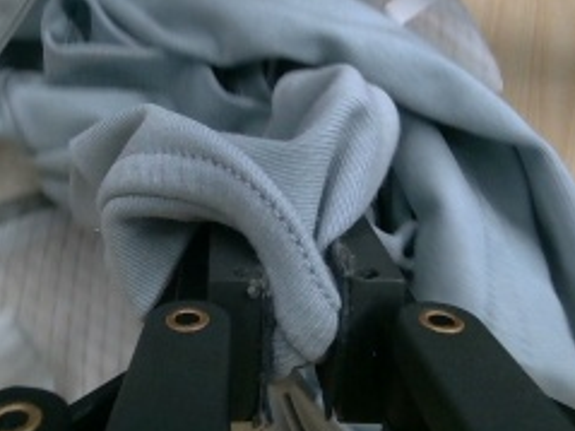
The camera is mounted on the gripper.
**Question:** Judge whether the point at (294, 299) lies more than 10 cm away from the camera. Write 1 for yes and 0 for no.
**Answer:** 0

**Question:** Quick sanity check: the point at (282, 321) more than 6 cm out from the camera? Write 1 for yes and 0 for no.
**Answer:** 1

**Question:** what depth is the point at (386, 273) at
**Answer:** 7.8 cm

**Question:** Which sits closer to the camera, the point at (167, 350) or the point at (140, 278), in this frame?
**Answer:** the point at (167, 350)

